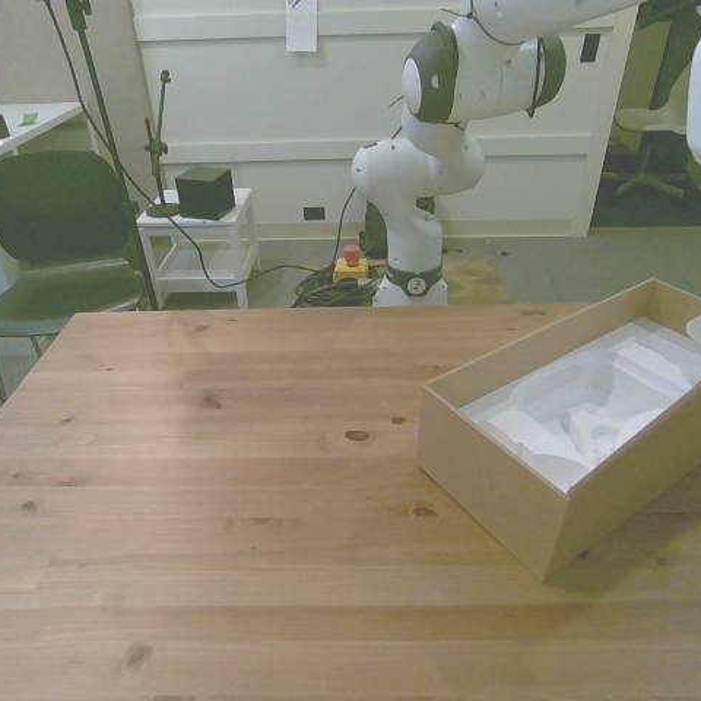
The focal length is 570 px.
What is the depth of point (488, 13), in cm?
63.7
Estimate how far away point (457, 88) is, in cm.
71.9
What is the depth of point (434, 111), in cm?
74.3
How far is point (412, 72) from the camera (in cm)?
73.2
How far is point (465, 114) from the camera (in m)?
0.76
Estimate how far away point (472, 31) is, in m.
0.69
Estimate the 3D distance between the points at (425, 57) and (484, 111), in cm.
10.7
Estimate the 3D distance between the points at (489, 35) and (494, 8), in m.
0.05
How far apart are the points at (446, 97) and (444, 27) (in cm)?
8.0
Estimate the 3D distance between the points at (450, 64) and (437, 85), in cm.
2.7
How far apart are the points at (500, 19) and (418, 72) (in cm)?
12.1
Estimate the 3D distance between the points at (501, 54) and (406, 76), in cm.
11.9
